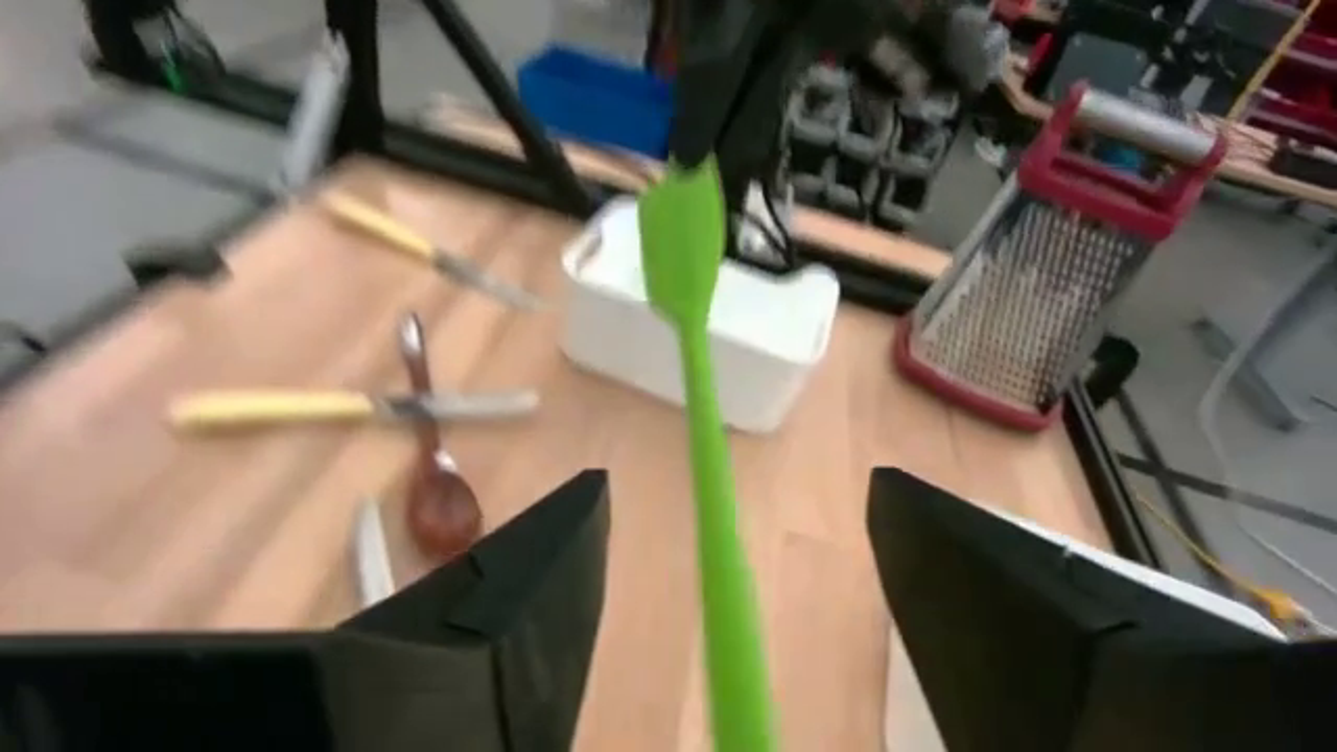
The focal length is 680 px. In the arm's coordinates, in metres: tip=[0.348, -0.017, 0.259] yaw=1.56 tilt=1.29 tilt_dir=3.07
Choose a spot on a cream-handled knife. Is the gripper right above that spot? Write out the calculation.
Cream-handled knife: at (243, 408)
Spot straight below the gripper: below the picture
Error right in the picture ≈ -0.226 m
Error up in the picture ≈ 0.242 m
Picture right, in the arm's axes = (cos(yaw), sin(yaw)) = (cos(1.56), sin(1.56)) = (0.011, 1.000)
Picture up, in the arm's axes = (-sin(yaw), cos(yaw)) = (-1.000, 0.011)
Move = error right · picture right + error up · picture up = -0.226 · (0.011, 1.000) + 0.242 · (-1.000, 0.011) = (-0.244, -0.223) m
Goal = tip + move = (0.348, -0.017) + (-0.244, -0.223) = (0.104, -0.240) m
Length of the move = √((-0.244)² + (-0.223)²) = 0.331 m
Lined up (within 0.02 m)? 0.331 ≥ 0.02, so no
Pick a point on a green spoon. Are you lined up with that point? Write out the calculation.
Green spoon: at (679, 207)
Spot straight below the gripper: below the picture
Error right in the picture ≈ -0.007 m
Error up in the picture ≈ 0.122 m
Picture right, in the arm's axes = (cos(yaw), sin(yaw)) = (cos(1.56), sin(1.56)) = (0.011, 1.000)
Picture up, in the arm's axes = (-sin(yaw), cos(yaw)) = (-1.000, 0.011)
Move = error right · picture right + error up · picture up = -0.007 · (0.011, 1.000) + 0.122 · (-1.000, 0.011) = (-0.122, -0.006) m
Goal = tip + move = (0.348, -0.017) + (-0.122, -0.006) = (0.226, -0.023) m
Length of the move = √((-0.122)² + (-0.006)²) = 0.122 m
Lined up (within 0.02 m)? 0.122 ≥ 0.02, so no
